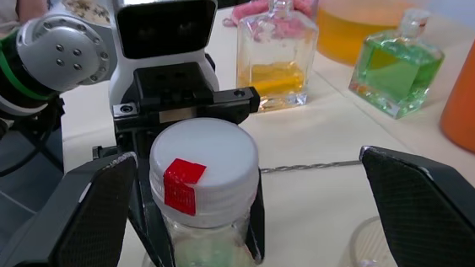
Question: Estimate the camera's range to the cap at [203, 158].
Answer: 10 centimeters

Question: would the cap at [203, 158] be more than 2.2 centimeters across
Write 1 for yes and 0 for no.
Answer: 1

